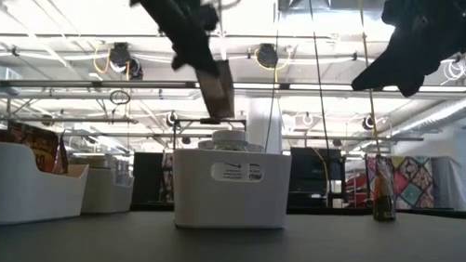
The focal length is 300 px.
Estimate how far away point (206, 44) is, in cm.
58.9
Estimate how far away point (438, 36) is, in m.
0.308
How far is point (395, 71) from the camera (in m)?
0.379
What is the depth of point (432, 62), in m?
0.389
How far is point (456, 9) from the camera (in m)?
0.298
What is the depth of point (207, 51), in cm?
59.3
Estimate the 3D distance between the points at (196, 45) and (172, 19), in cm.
6.6
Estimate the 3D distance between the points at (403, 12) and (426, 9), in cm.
9.6
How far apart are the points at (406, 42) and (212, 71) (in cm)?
34.5
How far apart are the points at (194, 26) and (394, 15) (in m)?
0.299
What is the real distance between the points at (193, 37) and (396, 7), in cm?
33.3
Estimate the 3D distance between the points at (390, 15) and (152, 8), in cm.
40.7
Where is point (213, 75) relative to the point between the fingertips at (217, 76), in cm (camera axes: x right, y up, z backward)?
-0.7, 0.0, 0.7
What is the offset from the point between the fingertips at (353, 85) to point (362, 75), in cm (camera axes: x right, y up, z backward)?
0.7, 1.0, 0.9
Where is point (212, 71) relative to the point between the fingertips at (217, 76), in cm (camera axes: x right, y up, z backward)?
-0.9, 0.8, 1.0
